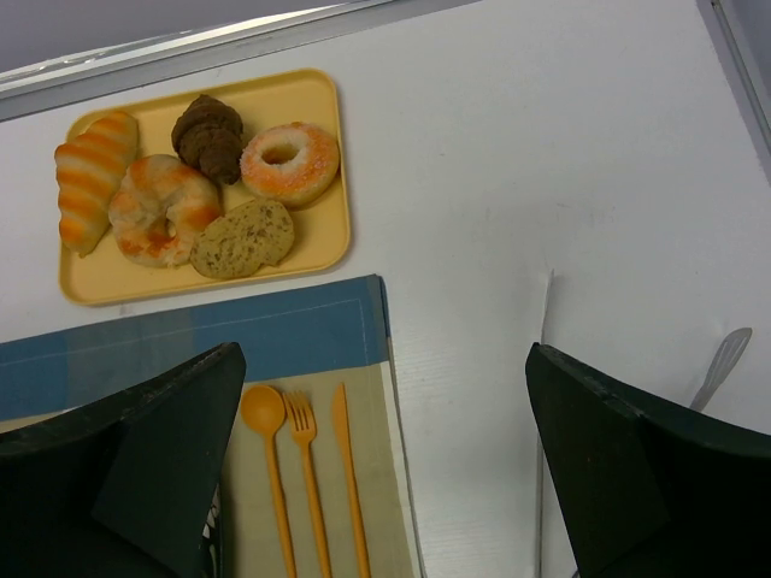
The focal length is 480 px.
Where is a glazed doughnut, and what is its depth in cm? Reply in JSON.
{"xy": [290, 163], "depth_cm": 44.2}
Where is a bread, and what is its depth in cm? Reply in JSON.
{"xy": [92, 163], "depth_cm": 46.5}
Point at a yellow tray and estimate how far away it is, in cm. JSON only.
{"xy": [103, 277], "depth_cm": 48.2}
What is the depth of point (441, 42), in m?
0.489
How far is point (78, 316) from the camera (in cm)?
47.8
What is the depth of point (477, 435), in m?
0.399
